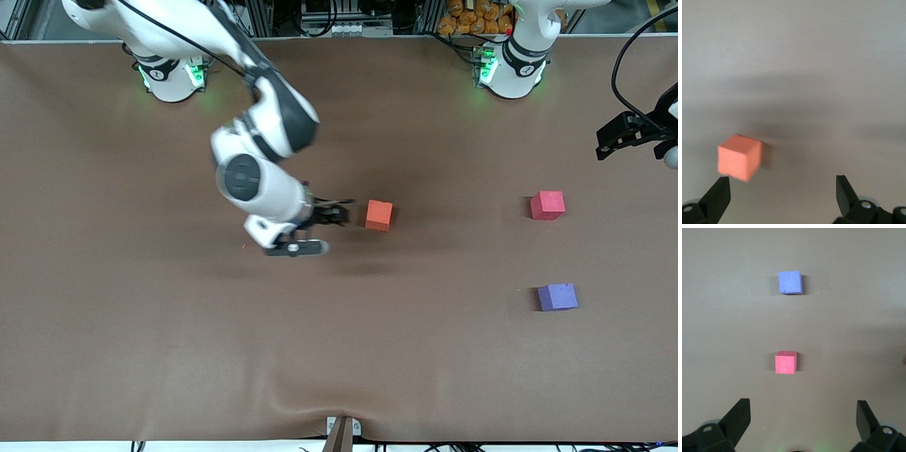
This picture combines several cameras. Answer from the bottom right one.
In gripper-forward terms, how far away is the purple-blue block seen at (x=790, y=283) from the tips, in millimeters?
Along where the gripper points, the separation between its tips and the purple-blue block seen at (x=790, y=283) is 375 millimeters.
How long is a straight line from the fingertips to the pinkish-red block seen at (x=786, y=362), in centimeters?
The straight-line distance between the gripper tips and the pinkish-red block seen at (x=786, y=362) is 40.9 centimeters.
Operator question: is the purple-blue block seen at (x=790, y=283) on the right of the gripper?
no
